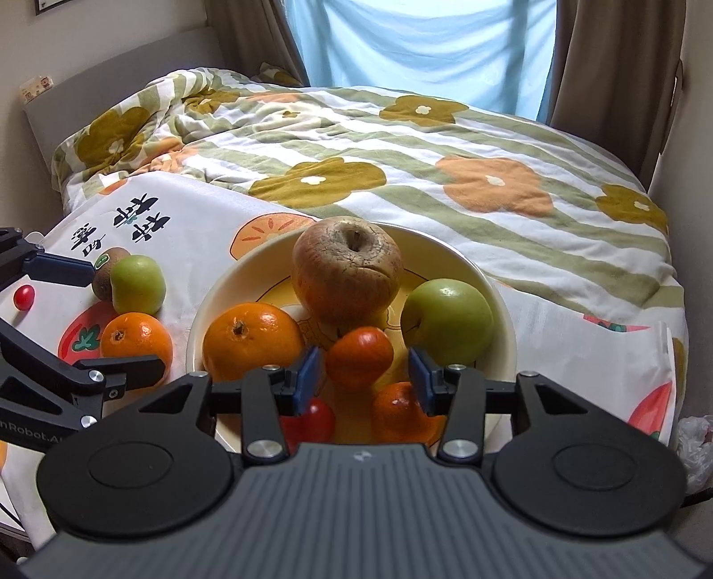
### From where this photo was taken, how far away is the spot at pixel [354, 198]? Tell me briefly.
Approximately 640 mm.

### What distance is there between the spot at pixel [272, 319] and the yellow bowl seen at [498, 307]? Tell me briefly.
Roughly 136 mm in a straight line.

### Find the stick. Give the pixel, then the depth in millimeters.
This photo doesn't show any stick.

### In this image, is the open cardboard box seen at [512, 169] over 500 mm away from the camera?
No open cardboard box in view, so I can't say.

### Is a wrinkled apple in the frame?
yes

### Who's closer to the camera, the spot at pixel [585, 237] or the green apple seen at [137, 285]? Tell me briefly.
The green apple seen at [137, 285], it seems.

